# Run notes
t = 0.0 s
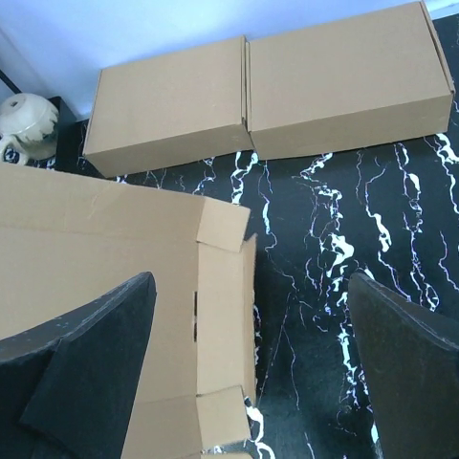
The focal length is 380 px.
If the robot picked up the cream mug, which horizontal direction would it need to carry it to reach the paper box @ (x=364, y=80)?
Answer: Right.
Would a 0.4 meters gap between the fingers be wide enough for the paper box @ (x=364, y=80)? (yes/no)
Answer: Yes.
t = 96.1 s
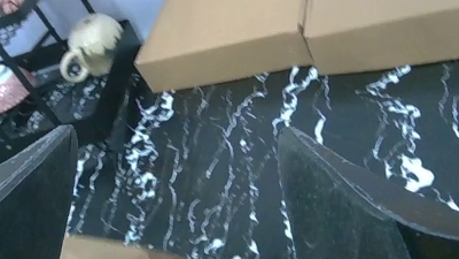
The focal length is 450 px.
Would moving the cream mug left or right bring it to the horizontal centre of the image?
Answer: Right.
